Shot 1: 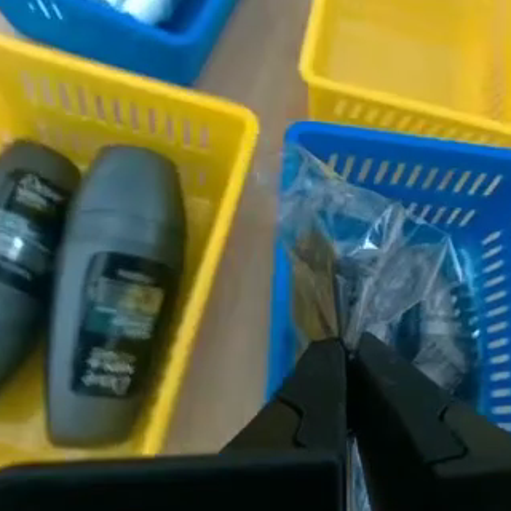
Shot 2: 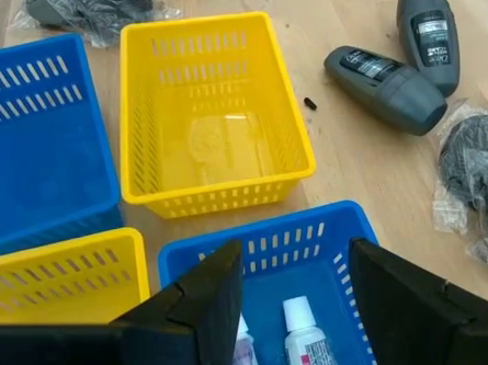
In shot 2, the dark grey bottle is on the right.
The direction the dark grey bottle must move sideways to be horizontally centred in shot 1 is right.
